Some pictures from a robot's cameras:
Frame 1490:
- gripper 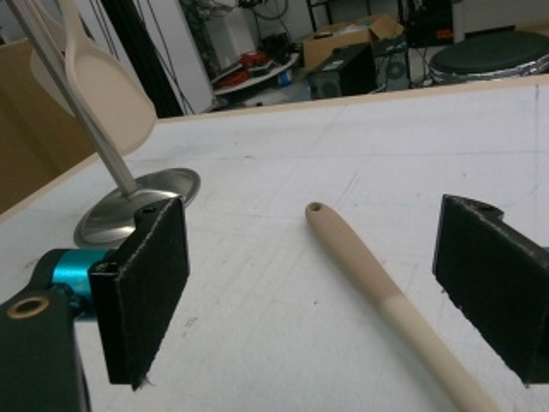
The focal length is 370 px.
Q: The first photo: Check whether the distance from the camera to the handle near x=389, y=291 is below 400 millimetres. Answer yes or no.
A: yes
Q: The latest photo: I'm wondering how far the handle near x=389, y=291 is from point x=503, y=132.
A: 207 millimetres
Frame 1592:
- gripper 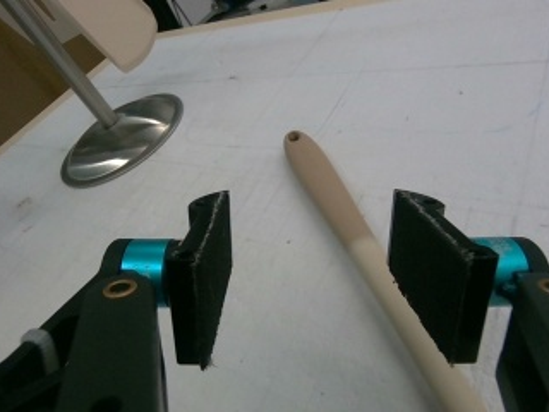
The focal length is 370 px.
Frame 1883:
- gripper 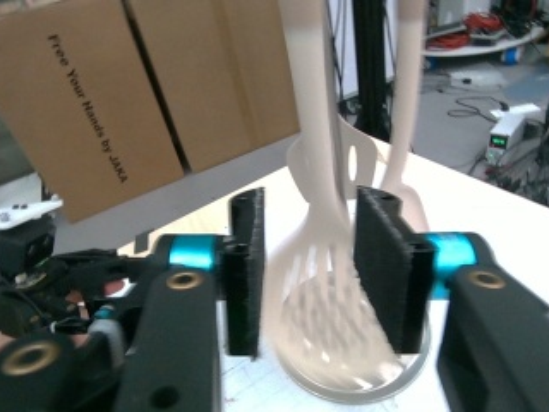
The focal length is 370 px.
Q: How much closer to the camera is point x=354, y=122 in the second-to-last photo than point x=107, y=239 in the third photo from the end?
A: 93 millimetres
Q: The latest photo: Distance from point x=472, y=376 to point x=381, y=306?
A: 28 millimetres
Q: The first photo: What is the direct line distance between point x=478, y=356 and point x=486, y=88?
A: 315 millimetres
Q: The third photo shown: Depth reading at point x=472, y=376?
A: 65 millimetres
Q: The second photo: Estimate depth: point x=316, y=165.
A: 229 millimetres
